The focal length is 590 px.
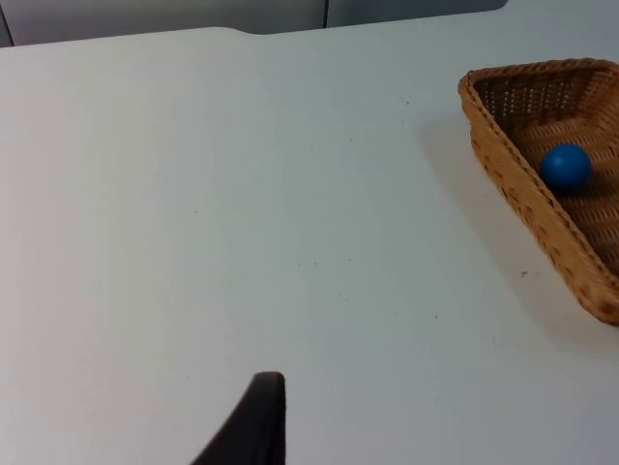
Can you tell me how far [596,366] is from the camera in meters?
0.46

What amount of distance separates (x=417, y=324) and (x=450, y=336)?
2.7 cm

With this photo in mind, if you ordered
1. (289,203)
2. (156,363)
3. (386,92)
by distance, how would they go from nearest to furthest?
(156,363), (289,203), (386,92)

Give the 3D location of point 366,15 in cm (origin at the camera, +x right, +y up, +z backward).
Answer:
(7.3, 31.6, -82.7)

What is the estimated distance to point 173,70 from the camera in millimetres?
679

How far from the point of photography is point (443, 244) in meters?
0.53

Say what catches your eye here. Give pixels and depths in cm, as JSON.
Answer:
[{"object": "basket", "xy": [517, 194], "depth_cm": 52.9}, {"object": "ball", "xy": [566, 166], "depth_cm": 54.4}]

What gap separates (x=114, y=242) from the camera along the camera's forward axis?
502mm

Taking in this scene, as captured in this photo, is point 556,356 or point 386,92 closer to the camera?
point 556,356

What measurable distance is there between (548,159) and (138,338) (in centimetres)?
39.6

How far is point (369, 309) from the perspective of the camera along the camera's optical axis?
1.569ft

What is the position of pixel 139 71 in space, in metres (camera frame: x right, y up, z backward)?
(-0.195, 0.193, -0.672)

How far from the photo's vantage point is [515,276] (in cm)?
51.5

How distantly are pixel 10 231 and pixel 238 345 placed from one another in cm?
22.2

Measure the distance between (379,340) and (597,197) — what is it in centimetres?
27.7

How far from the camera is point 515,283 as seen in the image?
1.670ft

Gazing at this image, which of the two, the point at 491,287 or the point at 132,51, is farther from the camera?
the point at 132,51

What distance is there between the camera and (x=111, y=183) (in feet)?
1.80
